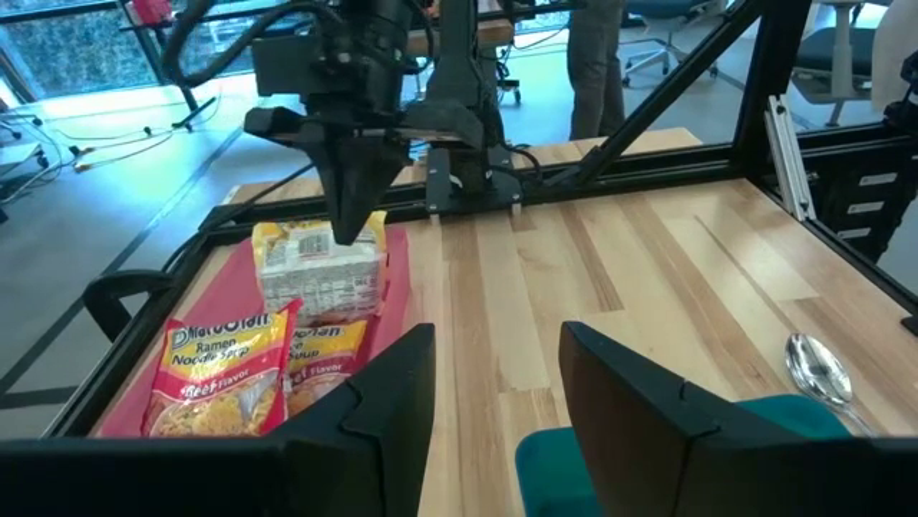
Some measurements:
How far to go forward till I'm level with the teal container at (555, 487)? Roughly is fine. 13 centimeters
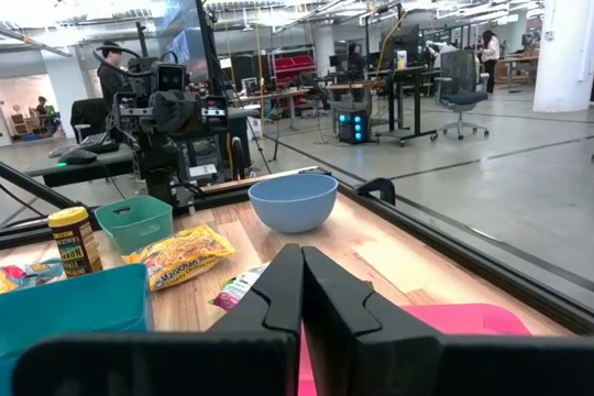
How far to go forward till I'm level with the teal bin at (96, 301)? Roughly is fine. 24 centimeters
